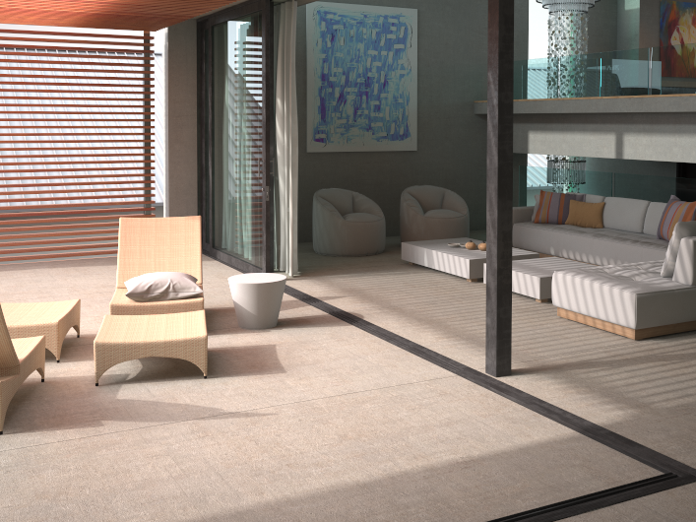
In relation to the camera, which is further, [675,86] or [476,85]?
[476,85]

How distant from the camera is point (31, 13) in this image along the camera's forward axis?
9.02 metres

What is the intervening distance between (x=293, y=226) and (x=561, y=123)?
14.2 ft

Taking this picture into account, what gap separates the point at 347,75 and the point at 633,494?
8.80 meters

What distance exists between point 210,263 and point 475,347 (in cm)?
476

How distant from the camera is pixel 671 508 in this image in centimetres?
382

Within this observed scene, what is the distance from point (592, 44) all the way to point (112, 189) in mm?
7861

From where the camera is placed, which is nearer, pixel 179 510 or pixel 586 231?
pixel 179 510

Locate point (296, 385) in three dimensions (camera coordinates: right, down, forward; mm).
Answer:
(-319, 780, 5704)

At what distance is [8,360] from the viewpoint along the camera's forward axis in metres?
5.15

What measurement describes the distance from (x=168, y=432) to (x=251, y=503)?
1.05 metres

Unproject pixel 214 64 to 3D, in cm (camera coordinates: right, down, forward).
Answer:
(-162, -236, 1042)

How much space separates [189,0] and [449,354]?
161 inches

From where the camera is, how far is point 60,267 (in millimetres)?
10258

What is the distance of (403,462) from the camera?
444 cm

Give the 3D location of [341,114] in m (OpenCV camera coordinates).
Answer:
(-0.10, -2.02, 11.92)

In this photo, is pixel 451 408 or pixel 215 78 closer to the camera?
pixel 451 408

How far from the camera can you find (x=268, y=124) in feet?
29.2

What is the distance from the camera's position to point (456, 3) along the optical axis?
1249 cm

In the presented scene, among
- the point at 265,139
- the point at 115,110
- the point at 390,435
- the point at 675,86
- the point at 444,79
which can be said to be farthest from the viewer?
the point at 115,110

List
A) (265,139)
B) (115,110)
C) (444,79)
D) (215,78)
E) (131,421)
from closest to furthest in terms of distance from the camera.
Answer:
(131,421), (265,139), (215,78), (444,79), (115,110)

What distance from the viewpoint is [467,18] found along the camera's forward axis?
1260 centimetres

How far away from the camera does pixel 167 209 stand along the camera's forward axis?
36.7ft
